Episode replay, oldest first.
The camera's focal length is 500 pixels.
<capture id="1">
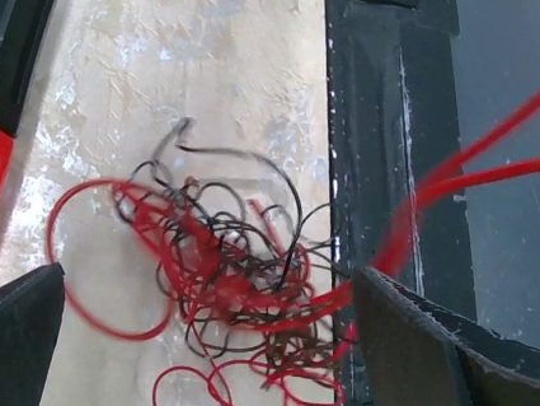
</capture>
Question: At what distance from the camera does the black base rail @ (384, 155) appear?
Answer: Around 37.2 cm.

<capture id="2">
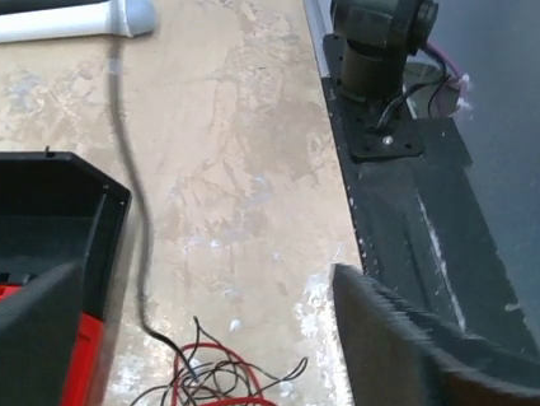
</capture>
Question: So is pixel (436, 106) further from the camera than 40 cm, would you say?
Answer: Yes.

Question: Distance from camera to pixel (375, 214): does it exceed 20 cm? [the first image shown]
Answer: Yes.

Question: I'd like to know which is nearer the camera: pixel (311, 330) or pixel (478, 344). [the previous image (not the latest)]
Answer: Pixel (478, 344).

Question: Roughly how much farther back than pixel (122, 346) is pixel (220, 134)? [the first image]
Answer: Around 5.5 cm.

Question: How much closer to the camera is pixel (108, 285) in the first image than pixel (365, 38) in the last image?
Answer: 16.6 cm.

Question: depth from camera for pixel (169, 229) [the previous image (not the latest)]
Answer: Around 30.1 cm.

